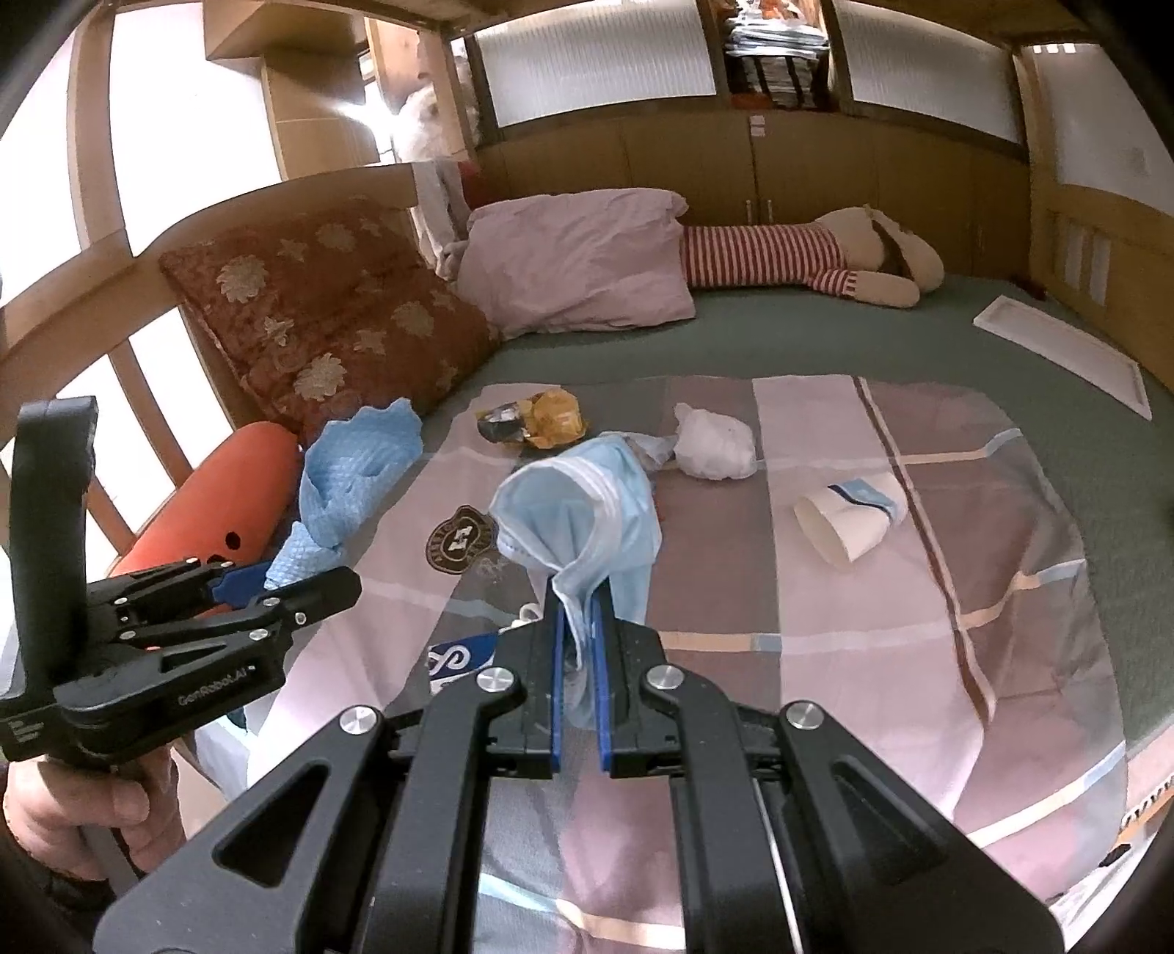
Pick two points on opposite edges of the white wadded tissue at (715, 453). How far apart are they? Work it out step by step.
True span ≈ 6.4 cm
Opposite edges: (715, 480), (716, 413)
Span in pixels = √((716 − 715)² + (480 − 413)²) = 67 px
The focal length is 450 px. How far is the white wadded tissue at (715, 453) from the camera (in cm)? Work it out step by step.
Distance = focal length × true span / span in pixels = 450 × 6.4 / 67 = 43.0 cm
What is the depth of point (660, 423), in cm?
53.0
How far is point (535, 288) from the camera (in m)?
0.829
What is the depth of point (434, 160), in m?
0.952
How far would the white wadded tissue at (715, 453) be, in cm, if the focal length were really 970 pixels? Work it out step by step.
Distance = focal length × true span / span in pixels = 970 × 6.4 / 67 = 92.7 cm
